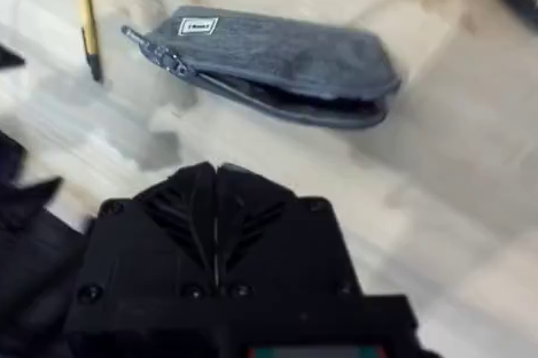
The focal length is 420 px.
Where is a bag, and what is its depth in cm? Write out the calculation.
Position in the image: (308, 71)
Endpoints: (140, 47), (398, 87)
Apparent size = sqrt((398 - 140)**2 + (87 - 47)**2) = 261 px
Physical size ~ 22.6 cm
Distance = focal length * physical size / apparent size = 420 * 22.6 / 261 = 36.4 cm
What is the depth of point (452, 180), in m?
0.394
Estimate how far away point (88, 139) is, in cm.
54.3
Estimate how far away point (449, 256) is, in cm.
41.5
